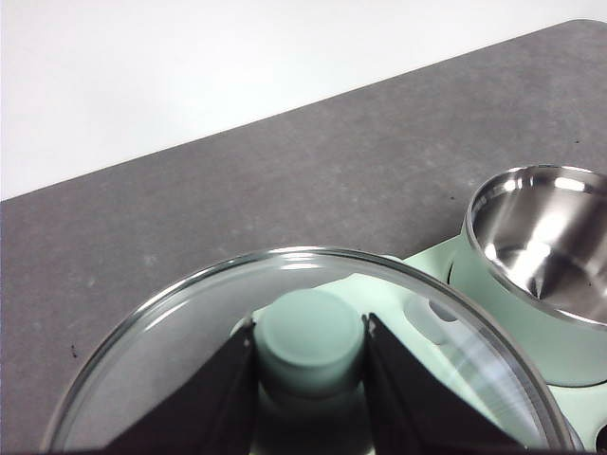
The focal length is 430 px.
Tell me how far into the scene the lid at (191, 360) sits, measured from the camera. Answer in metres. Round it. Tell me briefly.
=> The distance from the camera to the lid at (191, 360) is 0.16 m.
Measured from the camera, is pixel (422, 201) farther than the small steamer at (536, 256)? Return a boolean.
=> true
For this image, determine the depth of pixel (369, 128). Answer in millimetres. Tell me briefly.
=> The estimated depth of pixel (369, 128) from the camera is 659 mm.
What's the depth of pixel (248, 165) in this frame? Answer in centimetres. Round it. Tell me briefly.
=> Looking through the camera, pixel (248, 165) is about 61 cm away.
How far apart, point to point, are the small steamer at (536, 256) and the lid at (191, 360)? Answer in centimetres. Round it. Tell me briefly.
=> The 3D distance between the small steamer at (536, 256) and the lid at (191, 360) comes to 34 cm.
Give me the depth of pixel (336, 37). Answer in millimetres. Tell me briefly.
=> The depth of pixel (336, 37) is 661 mm.
